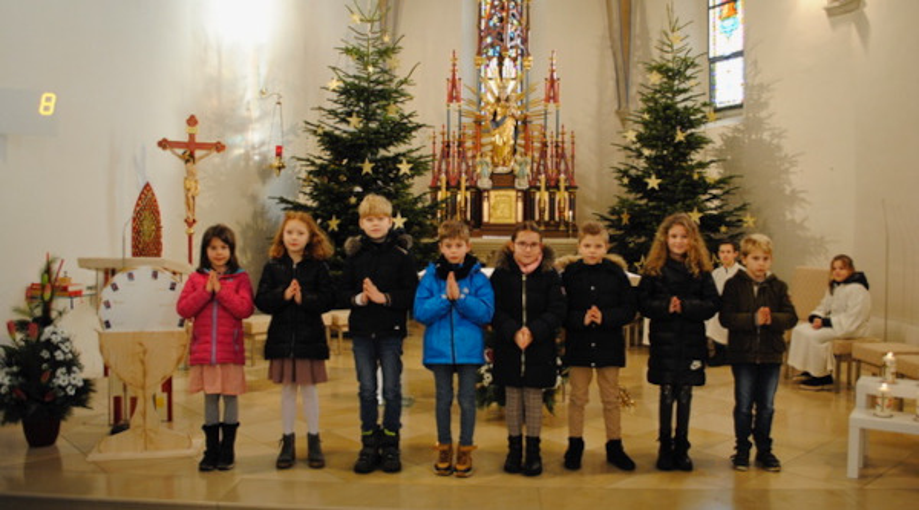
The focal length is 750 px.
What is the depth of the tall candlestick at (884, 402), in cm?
413.7
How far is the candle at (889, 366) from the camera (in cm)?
427.7
